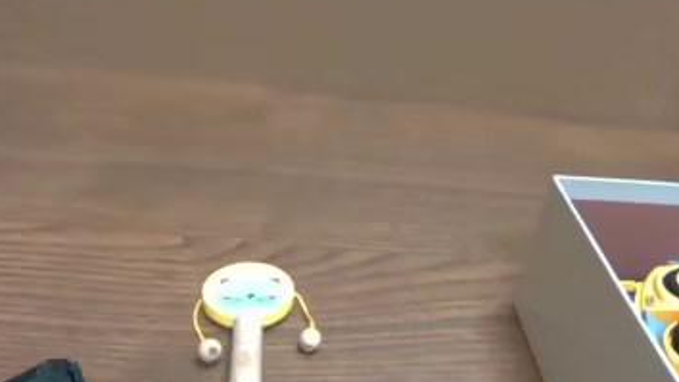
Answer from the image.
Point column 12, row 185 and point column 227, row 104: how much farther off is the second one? Depth difference is 5.4 inches.
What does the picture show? A rattle drum with two beads on strings lies on a brown wood-grain surface, with an open box holding yellow items at the right.
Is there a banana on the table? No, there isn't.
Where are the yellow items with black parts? In the open box.
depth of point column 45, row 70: Approximately 23.5 inches.
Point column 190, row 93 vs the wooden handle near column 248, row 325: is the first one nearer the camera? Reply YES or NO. NO
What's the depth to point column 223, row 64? That's 23.9 inches.
